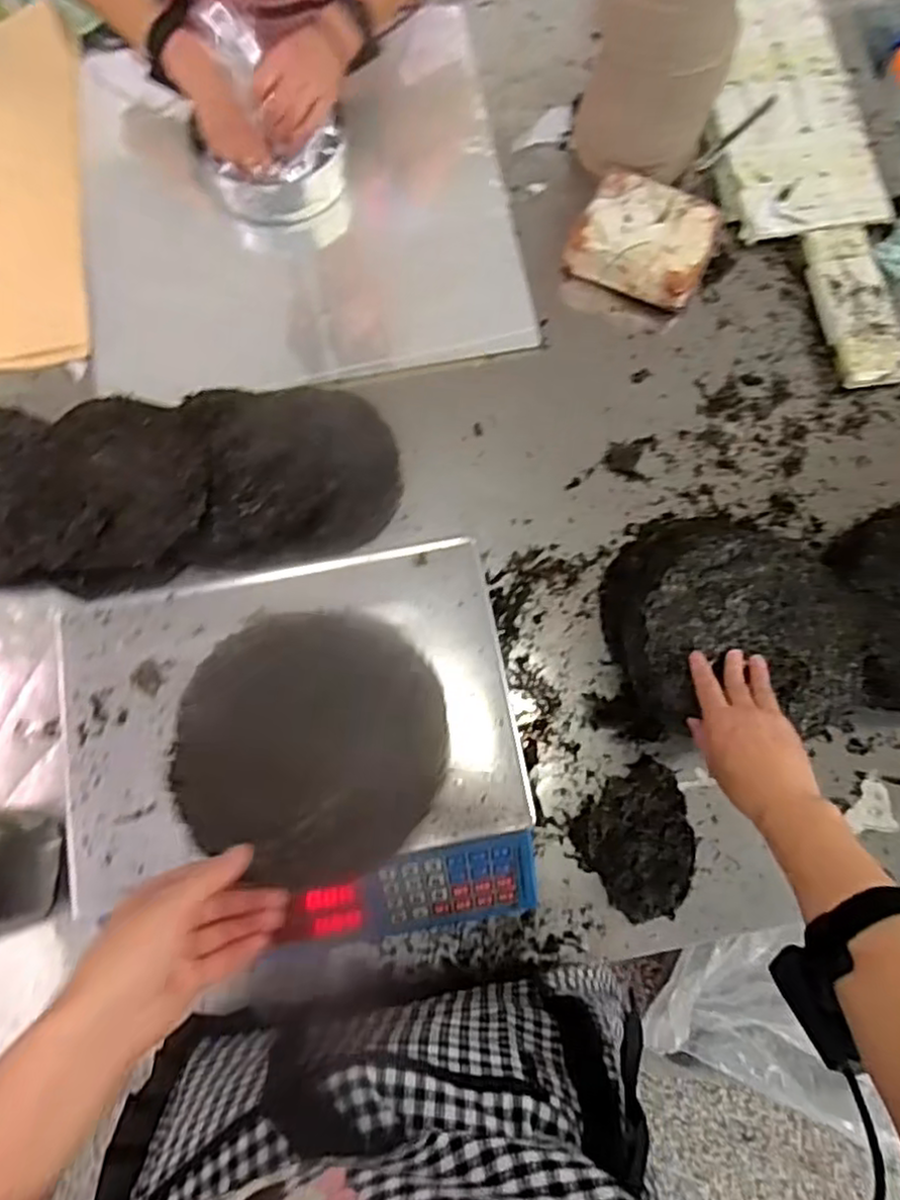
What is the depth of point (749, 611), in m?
0.620
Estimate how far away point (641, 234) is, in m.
0.780
